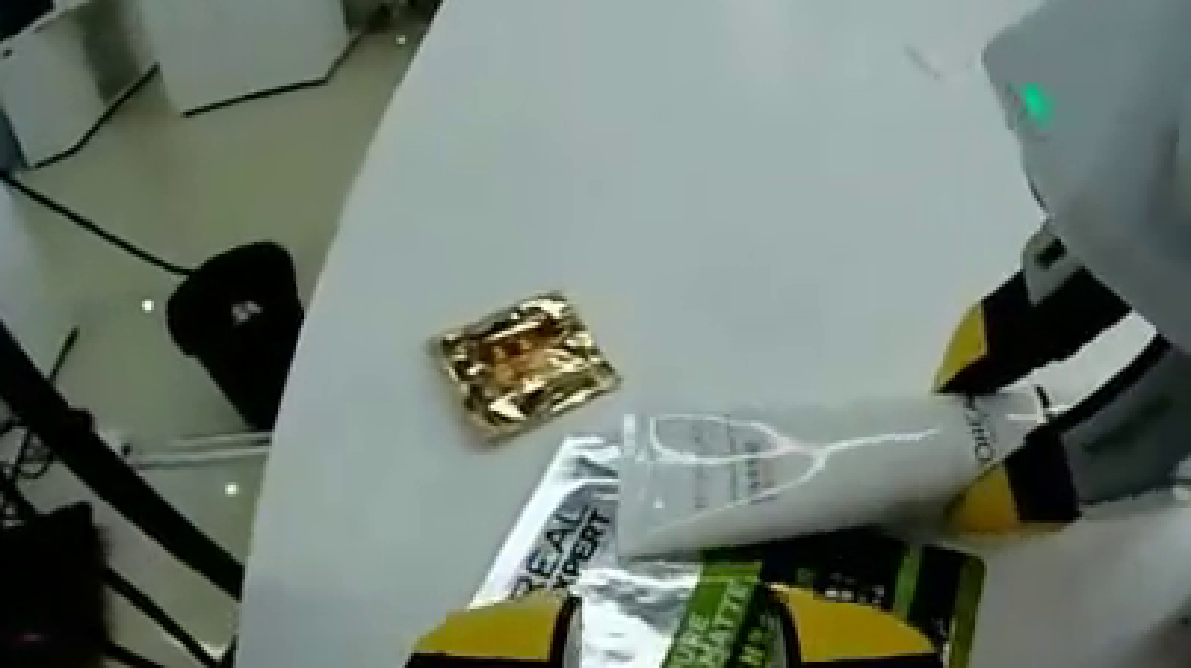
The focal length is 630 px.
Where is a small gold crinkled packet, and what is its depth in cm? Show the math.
Location: (527, 362)
Edges: (458, 394), (589, 332)
Apparent size = √((589 - 458)² + (394 - 332)²) = 145 px
Physical size ≈ 6.1 cm
Distance from the camera = focal length × physical size / apparent size = 630 × 6.1 / 145 = 26.5 cm
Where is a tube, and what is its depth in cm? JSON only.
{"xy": [710, 477], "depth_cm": 19.8}
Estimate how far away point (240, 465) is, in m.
1.039
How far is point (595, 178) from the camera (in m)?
0.350
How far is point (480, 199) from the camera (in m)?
0.336
